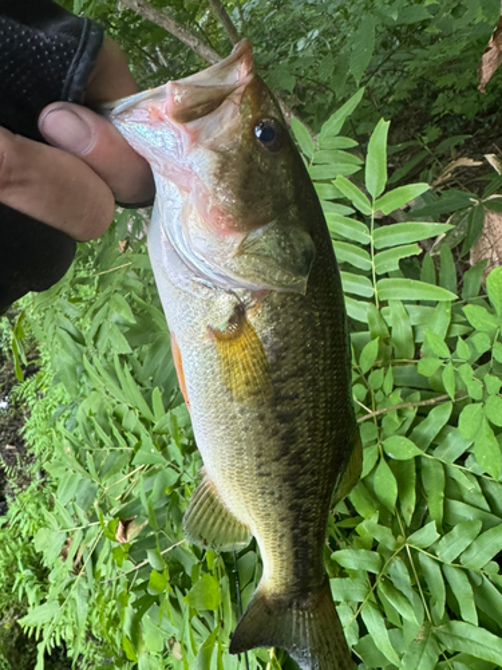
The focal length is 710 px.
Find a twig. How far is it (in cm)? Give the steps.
Location: (404, 406)
Edges: (358, 420), (461, 398)
Apparent size = sqrt((461 - 358)^2 + (420 - 398)^2) = 105 px
True size ≈ 6.4 cm
Depth = focal length * true size / apparent size = 710 * 6.4 / 105 = 43.3 cm
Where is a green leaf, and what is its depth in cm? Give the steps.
Location: (376, 160)
Edges: (374, 198), (380, 119)
Apparent size = sqrt((380 - 374)^2 + (198 - 119)^2) = 79 px
True size ≈ 4.7 cm
Depth = focal length * true size / apparent size = 710 * 4.7 / 79 = 42.2 cm
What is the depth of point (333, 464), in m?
0.337
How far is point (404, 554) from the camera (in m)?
0.416
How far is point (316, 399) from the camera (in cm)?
32.0
